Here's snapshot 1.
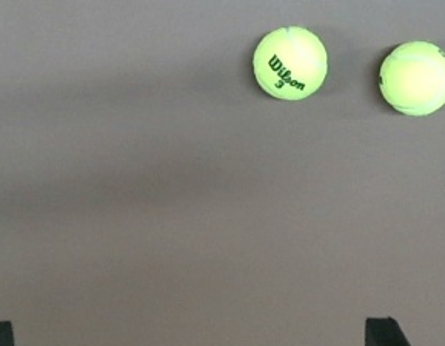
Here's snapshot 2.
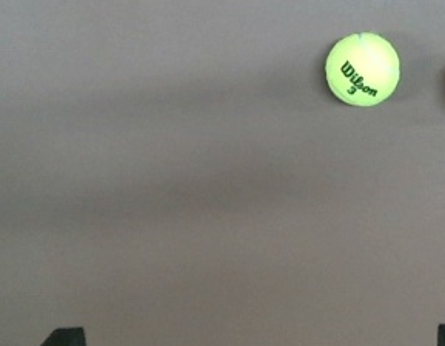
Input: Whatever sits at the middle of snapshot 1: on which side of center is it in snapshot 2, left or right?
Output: right
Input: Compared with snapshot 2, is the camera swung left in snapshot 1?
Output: no
